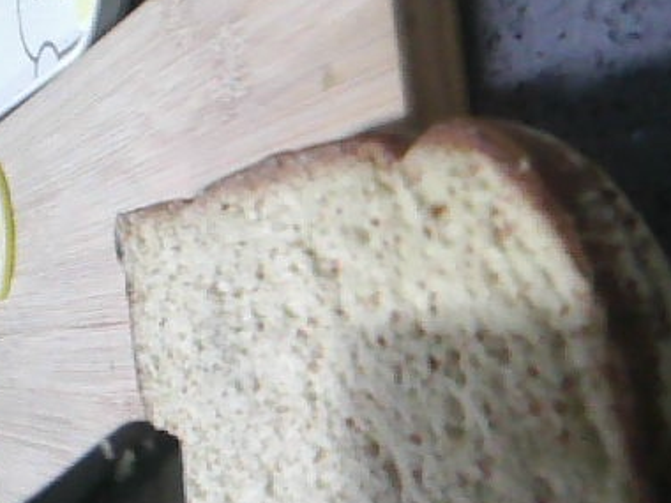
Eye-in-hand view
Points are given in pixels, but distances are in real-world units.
distance from the spot at pixel x=112, y=352 to the spot at pixel x=202, y=46 is roughly 11 centimeters
distance from the spot at pixel x=603, y=157 to the spot at pixel x=364, y=431 is roughly 6 centimeters
distance from the spot at pixel x=581, y=420 to the spot at pixel x=334, y=299 is roughly 5 centimeters
Relative to the camera, the spot at pixel x=641, y=99 sits at a depth of 13 centimeters.
The spot at pixel x=202, y=46 sits deeper in the scene than the spot at pixel x=364, y=431, by 7 centimeters.
